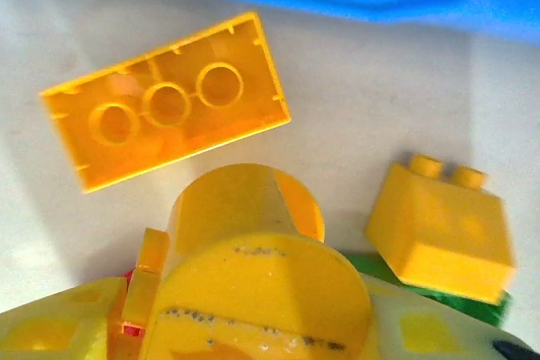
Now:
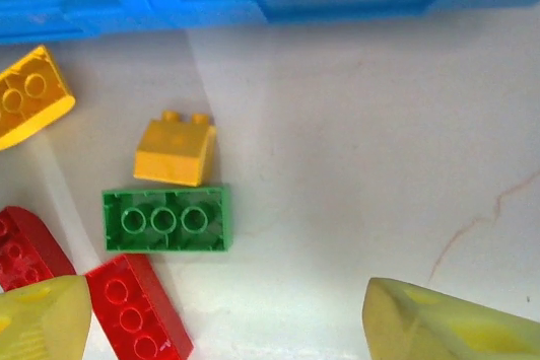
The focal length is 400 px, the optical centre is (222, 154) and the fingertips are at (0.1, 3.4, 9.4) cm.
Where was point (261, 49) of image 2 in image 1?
out of view
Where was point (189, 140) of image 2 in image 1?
[487, 229]
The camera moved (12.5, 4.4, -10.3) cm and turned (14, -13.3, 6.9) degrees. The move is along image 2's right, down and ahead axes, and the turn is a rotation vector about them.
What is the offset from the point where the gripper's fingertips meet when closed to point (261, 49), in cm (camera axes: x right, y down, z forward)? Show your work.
Match in image 1: out of view, so can't triangulate
Depth by eye ≈ 20.8 cm
Right of the camera = (x - centre x) · depth / focal length = (261 - 222) · 20.8 / 400 = 2.0 cm
Down from the camera = (y - centre y) · depth / focal length = (49 - 154) · 20.8 / 400 = -5.5 cm
From the fingertips = (right, down, depth) - fingertips = (2.0, -5.5, 20.8) - (0.1, 3.4, 9.4) = (1.9, -8.9, 11.4) cm
Between the fingers? no
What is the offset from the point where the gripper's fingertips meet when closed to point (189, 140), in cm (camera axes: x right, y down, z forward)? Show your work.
Match in image 1: (487, 229)
Lens distortion: small
Without the rotation = (487, 229) rotated by (-14, 13.3, -6.9) degrees = (698, 318)
Shift in x = 698 - 189 = 509 px
Pixels from centre = 698 - 222 = 476 px
Depth = (focal length · move right - pixels from centre · move ahead) / shift = (400 · 12.5 - 476 · (-10.3)) / 509 = (5000 - (-4902.8)) / 509 = 9902.8 / 509 = 19.5 cm
Right of the camera = (x - centre x) · depth / focal length = (189 - 222) · 19.5 / 400 = -1.6 cm
Down from the camera = (y - centre y) · depth / focal length = (140 - 154) · 19.5 / 400 = -0.7 cm
From the fingertips = (right, down, depth) - fingertips = (-1.6, -0.7, 19.5) - (0.1, 3.4, 9.4) = (-1.7, -4.1, 10.1) cm
Between the fingers? no
